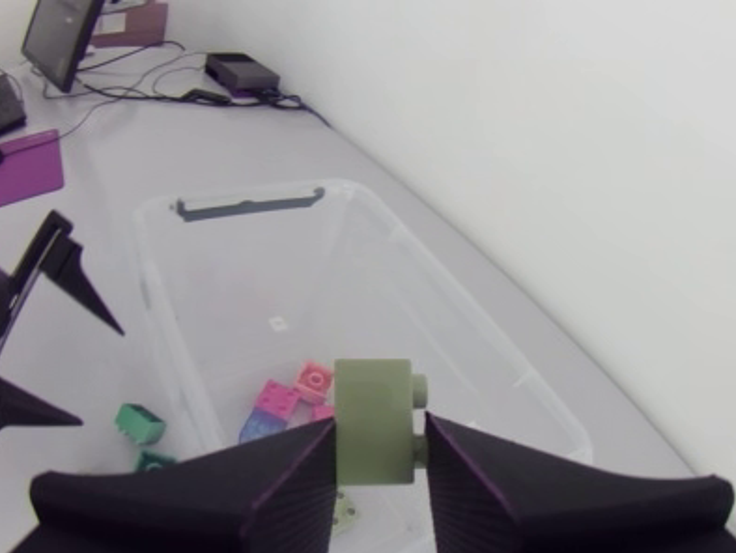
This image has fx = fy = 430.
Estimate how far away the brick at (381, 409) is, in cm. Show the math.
True size: about 3.0 cm
Opposite edges: (381, 359), (381, 484)
Size in the image = 484 - 359 = 125 px
Depth = focal length * true size / size in the image = 430 * 3.0 / 125 = 10.3 cm
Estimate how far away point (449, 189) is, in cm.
69.6
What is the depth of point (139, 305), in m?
0.393
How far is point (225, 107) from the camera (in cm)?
79.7
